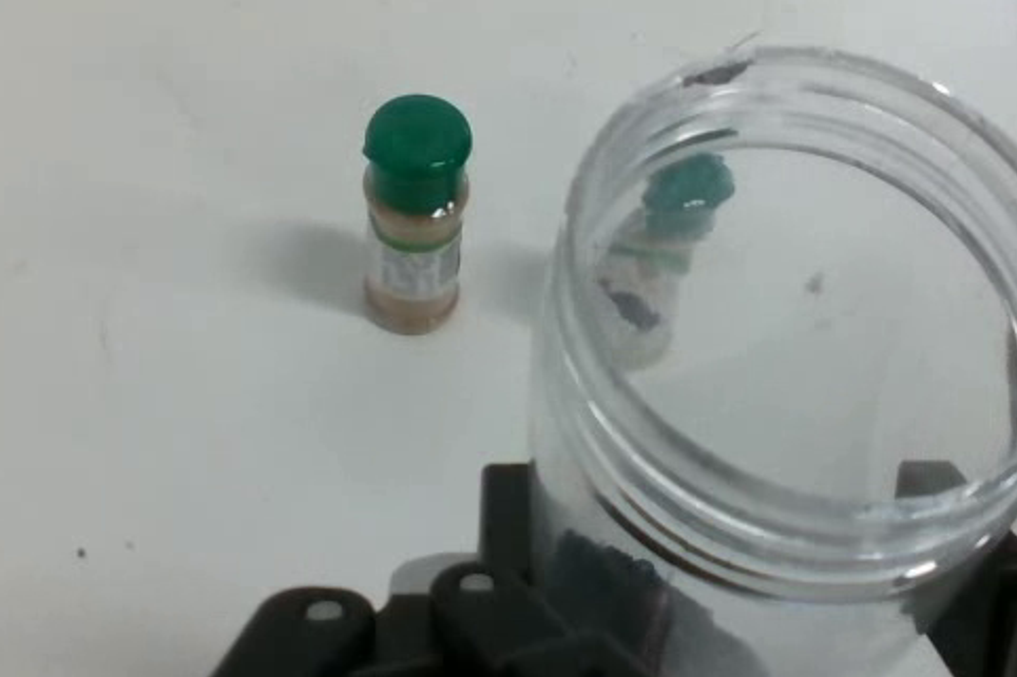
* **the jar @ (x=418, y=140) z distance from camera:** 0.432 m
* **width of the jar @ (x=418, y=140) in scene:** 0.033 m
